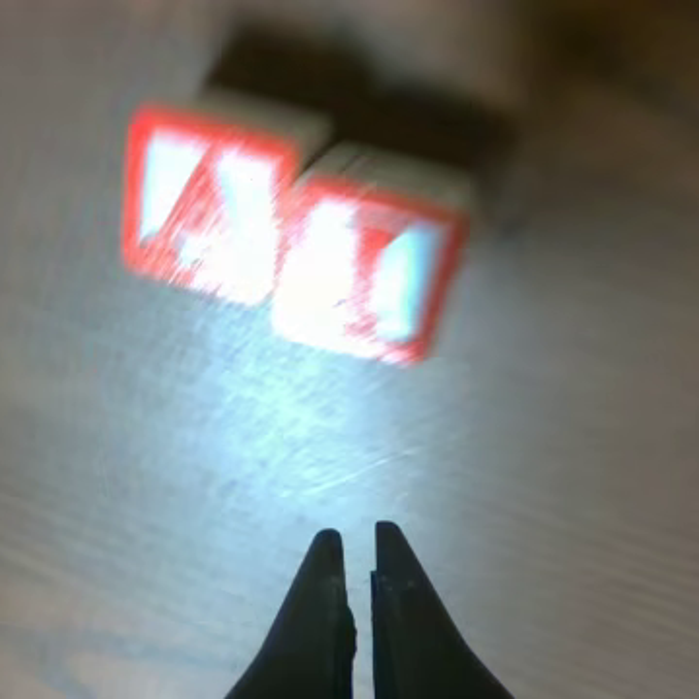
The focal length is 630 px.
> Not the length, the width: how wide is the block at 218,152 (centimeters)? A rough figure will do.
3 centimeters.
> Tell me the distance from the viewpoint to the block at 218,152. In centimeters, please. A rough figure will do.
11 centimeters.
